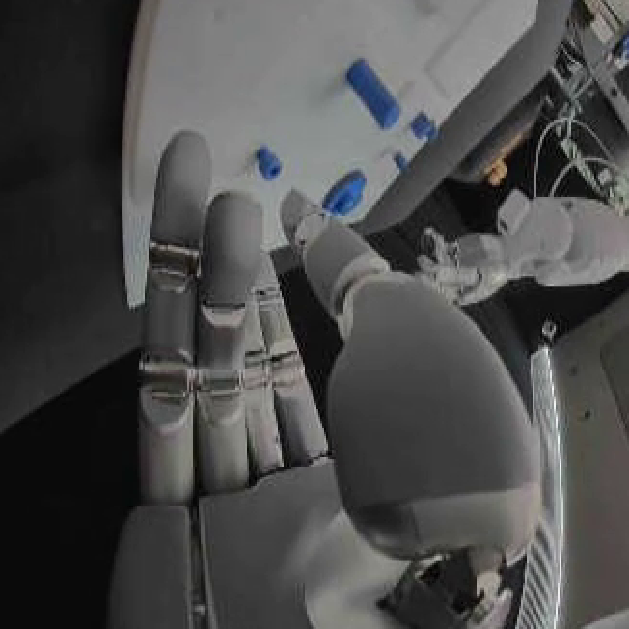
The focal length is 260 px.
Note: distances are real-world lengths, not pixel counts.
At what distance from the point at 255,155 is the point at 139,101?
9.0 centimetres

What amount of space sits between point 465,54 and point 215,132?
0.823 feet

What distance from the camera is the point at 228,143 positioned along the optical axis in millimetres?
141

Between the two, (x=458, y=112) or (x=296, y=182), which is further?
(x=458, y=112)

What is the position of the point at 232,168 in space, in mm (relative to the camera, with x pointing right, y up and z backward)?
(-56, 78, -160)

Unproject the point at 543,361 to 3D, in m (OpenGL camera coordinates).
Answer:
(2.774, -0.472, -2.381)

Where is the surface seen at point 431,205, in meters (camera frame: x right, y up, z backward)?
(1.056, 0.799, -2.126)

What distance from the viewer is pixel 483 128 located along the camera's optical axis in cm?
47.4

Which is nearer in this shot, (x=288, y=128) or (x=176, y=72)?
(x=176, y=72)

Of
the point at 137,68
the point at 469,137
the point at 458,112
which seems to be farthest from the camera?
the point at 469,137

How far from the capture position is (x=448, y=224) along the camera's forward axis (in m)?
2.22

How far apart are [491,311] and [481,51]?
8.007 feet

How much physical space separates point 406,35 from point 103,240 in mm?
236

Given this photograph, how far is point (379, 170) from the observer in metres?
0.32

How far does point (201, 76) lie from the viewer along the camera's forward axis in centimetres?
9.6

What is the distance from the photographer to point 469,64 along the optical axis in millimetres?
202

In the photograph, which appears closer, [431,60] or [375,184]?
[431,60]

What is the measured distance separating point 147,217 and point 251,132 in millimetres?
78

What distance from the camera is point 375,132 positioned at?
23.2 centimetres

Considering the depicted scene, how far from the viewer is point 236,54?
9.8 cm

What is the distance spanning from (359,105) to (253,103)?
9.9 cm

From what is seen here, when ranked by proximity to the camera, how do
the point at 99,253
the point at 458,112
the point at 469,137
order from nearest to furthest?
the point at 99,253 → the point at 458,112 → the point at 469,137

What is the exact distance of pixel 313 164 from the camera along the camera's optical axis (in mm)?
219
